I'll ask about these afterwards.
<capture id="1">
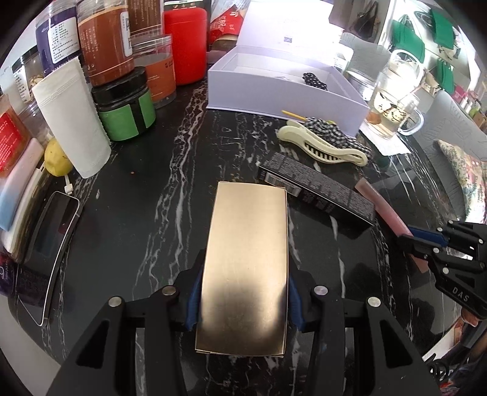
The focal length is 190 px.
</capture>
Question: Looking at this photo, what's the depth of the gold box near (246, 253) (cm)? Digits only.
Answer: 9.5

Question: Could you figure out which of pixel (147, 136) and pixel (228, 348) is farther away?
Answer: pixel (147, 136)

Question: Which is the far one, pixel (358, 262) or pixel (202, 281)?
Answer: pixel (358, 262)

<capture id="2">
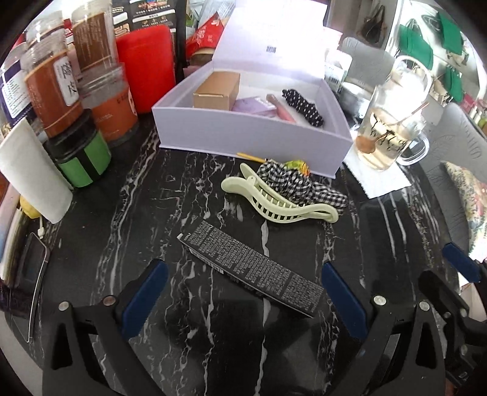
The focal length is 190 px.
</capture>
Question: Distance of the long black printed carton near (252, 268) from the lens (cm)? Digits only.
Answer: 12.7

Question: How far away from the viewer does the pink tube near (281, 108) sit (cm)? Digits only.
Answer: 25.4

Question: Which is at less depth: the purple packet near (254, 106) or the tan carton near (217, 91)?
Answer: tan carton

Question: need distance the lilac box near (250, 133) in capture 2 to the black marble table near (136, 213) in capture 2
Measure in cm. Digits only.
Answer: 13.9

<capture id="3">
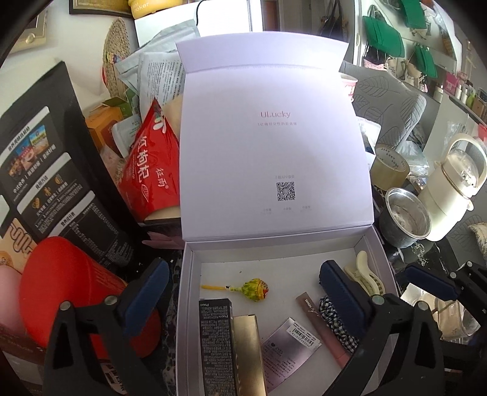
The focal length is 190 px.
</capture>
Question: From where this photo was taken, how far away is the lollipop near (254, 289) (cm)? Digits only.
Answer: 18.8

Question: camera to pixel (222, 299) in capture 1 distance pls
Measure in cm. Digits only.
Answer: 8.3

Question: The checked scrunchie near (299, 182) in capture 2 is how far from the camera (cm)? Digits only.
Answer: 16.0

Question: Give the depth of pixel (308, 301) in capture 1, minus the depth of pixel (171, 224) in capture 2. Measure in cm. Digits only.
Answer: -8.9

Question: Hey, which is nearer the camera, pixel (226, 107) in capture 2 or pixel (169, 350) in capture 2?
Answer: pixel (169, 350) in capture 2

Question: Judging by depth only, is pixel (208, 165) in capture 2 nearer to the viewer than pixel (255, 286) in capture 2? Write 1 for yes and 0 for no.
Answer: 0

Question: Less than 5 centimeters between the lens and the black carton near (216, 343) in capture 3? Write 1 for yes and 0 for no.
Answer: 0

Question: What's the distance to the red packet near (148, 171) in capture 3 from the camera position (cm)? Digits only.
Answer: 19.8

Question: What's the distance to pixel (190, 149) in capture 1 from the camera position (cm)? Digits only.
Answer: 18.6

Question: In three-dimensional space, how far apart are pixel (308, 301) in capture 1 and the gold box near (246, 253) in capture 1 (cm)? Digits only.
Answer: 4.0

